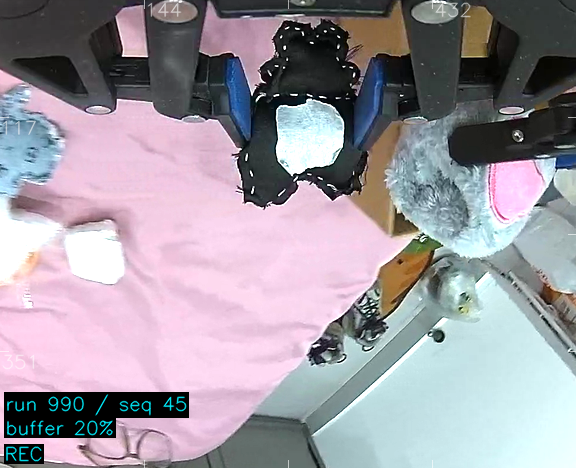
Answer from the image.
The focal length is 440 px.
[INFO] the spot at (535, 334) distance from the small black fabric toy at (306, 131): 130 cm
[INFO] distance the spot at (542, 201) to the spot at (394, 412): 88 cm
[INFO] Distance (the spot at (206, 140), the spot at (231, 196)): 6 cm
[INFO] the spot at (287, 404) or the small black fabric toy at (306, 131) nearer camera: The small black fabric toy at (306, 131)
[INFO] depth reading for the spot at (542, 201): 131 cm
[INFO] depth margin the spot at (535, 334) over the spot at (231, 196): 79 cm
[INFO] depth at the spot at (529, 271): 156 cm
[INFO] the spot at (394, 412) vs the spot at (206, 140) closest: The spot at (206, 140)
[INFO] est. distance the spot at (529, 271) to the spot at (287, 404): 107 cm
